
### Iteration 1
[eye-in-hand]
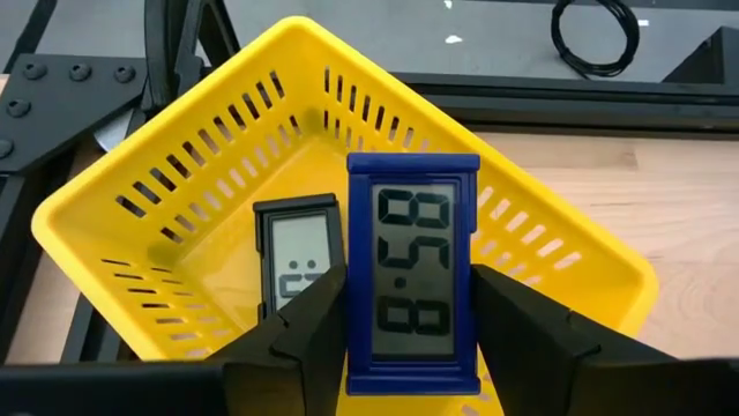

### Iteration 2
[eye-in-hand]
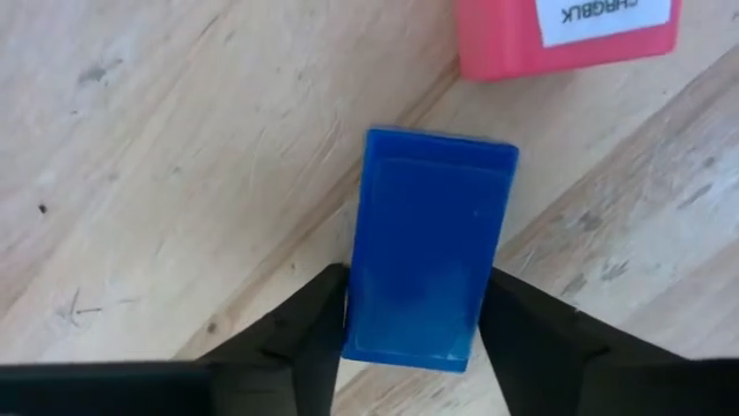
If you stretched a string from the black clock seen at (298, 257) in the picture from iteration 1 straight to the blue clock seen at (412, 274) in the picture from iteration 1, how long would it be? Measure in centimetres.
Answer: 6.2
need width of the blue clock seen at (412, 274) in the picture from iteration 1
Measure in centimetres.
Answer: 3.2
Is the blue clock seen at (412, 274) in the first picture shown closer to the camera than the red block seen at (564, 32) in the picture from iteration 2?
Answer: no
